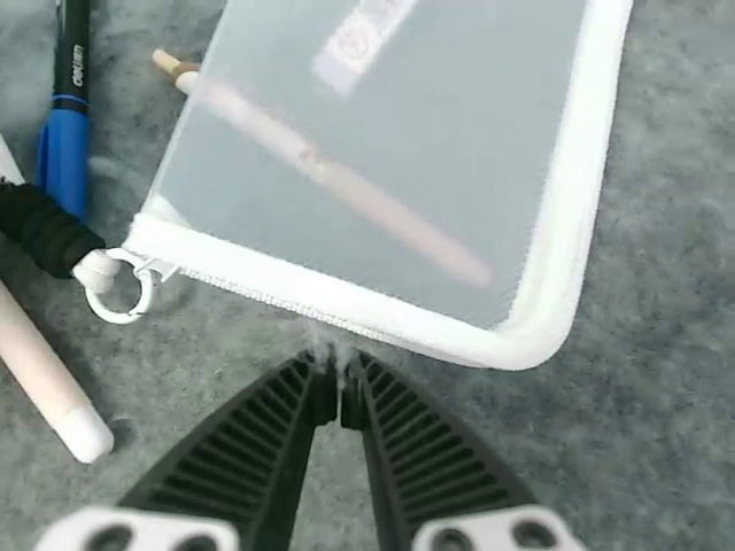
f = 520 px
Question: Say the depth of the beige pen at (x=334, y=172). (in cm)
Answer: 18.3 centimetres, roughly.

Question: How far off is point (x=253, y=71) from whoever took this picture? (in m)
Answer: 0.189 metres or so.

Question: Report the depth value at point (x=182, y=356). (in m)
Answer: Maybe 0.168 metres.

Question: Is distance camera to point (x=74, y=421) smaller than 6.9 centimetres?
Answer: Nope.

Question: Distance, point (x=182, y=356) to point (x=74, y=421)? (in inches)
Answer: Around 1.4 inches.

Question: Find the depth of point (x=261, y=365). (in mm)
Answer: That's 167 millimetres.

